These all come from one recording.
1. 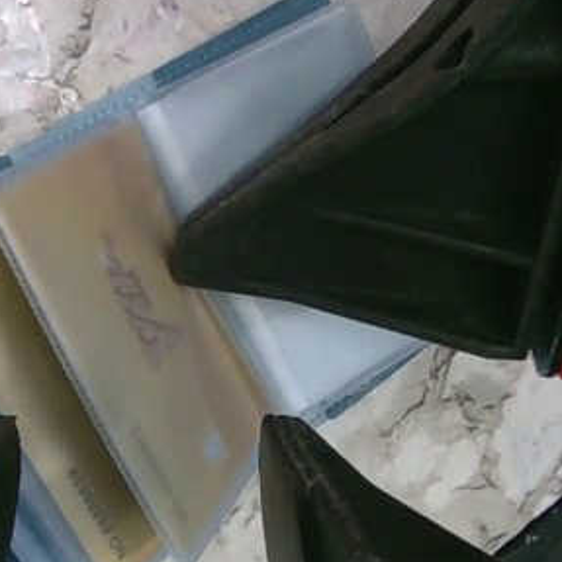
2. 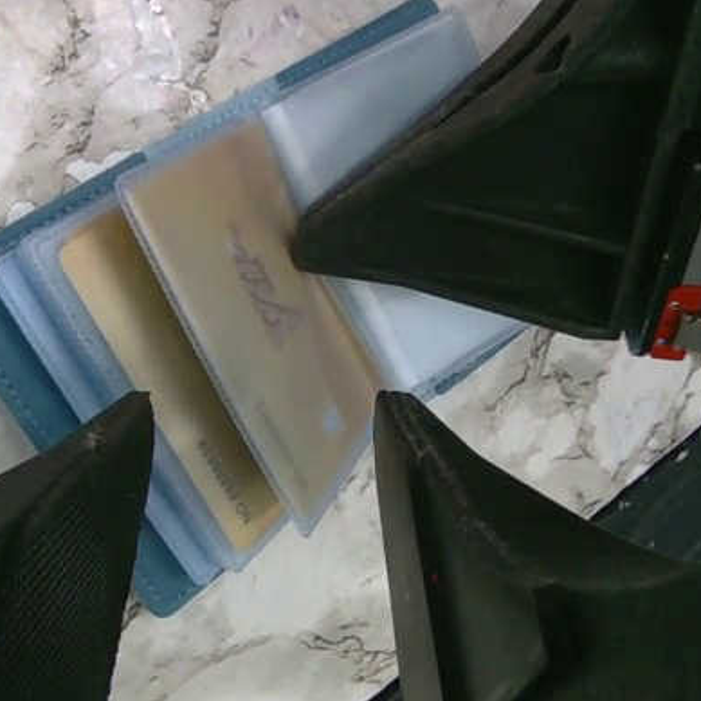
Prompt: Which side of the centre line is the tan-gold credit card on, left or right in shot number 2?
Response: left

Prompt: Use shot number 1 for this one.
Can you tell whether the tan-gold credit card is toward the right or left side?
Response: left

